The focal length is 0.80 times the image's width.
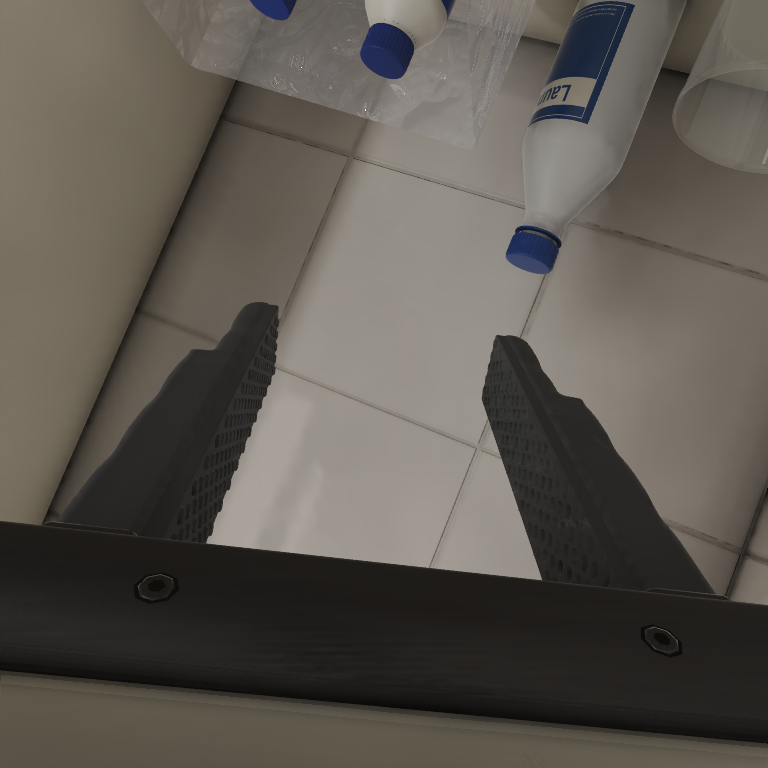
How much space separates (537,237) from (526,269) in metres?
0.03

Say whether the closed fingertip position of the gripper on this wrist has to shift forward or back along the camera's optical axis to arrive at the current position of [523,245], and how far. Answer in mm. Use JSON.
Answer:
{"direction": "forward", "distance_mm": 218}

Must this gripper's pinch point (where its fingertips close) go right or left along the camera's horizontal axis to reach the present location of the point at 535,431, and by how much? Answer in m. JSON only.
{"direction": "right", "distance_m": 0.036}

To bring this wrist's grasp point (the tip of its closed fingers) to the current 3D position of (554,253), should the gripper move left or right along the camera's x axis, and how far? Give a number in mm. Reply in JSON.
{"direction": "right", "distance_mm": 118}

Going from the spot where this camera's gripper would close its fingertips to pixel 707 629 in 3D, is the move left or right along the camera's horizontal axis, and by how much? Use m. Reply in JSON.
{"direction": "right", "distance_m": 0.040}

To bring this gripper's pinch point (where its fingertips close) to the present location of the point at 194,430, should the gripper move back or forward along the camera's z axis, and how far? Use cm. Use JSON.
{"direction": "back", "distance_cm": 8.7}

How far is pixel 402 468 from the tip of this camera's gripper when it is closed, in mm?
325

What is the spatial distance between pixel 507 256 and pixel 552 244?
32 millimetres

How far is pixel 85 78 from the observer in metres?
0.45

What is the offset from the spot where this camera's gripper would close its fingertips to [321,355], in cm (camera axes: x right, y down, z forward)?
(-5.5, -1.5, 34.4)

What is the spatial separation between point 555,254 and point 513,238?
31 mm

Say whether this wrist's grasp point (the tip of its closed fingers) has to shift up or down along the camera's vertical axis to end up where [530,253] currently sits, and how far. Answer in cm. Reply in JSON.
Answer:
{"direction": "up", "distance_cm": 7.8}

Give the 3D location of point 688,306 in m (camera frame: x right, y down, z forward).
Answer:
(0.241, -0.061, 0.495)

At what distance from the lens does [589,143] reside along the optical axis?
41.1 cm

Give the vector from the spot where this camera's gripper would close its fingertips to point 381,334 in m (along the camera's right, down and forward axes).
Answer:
(-0.002, -0.033, 0.335)

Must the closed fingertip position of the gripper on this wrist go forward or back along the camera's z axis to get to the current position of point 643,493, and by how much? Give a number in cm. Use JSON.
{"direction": "back", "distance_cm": 8.3}

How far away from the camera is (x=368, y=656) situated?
0.07 metres

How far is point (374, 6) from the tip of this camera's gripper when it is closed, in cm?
26.7

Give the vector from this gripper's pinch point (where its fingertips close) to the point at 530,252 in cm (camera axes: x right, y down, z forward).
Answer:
(10.0, -7.9, 21.6)

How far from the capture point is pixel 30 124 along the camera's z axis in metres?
0.42
